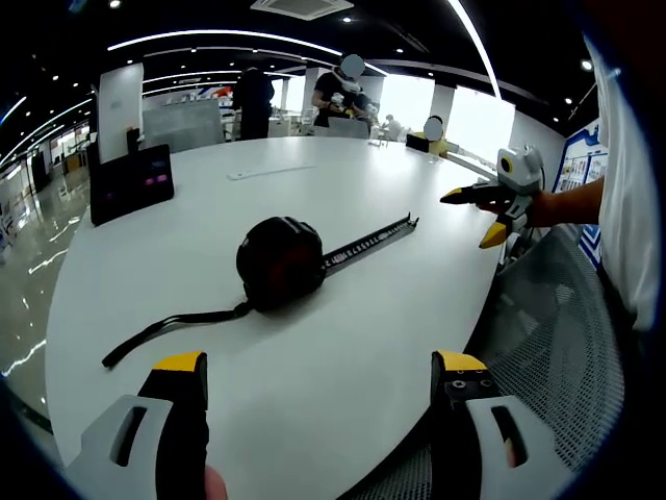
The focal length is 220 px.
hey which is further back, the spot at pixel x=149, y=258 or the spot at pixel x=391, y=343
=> spot at pixel x=149, y=258
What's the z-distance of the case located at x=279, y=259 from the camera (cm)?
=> 18.2
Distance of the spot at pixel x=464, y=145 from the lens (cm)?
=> 398.8
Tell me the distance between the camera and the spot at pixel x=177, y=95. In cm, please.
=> 386.5
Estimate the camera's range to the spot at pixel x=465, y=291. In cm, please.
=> 28.2
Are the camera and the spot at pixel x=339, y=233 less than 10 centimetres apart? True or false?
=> false
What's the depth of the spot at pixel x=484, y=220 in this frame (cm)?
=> 56.0
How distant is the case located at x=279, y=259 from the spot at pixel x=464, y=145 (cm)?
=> 562.9
